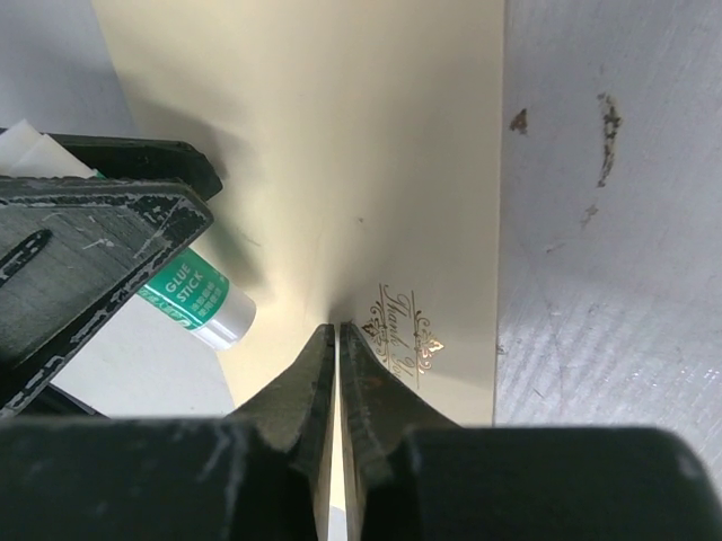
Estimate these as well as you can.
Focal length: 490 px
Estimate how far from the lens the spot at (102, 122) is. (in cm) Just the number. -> 15.5
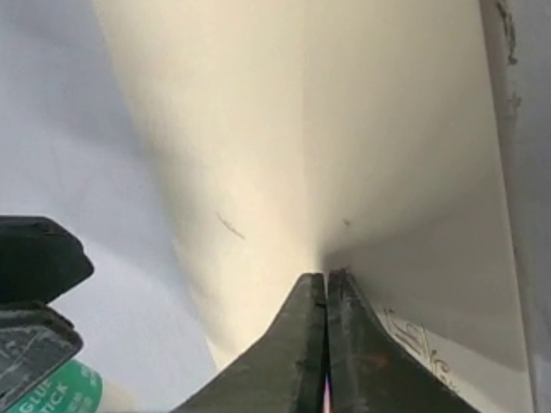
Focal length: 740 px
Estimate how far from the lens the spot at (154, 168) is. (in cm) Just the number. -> 19.6
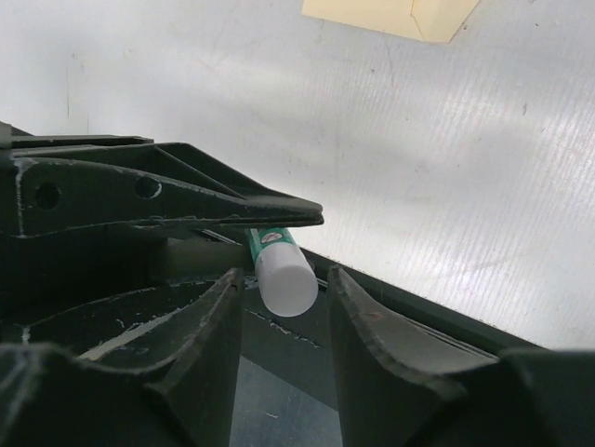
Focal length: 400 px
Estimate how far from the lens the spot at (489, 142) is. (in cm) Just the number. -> 30.2
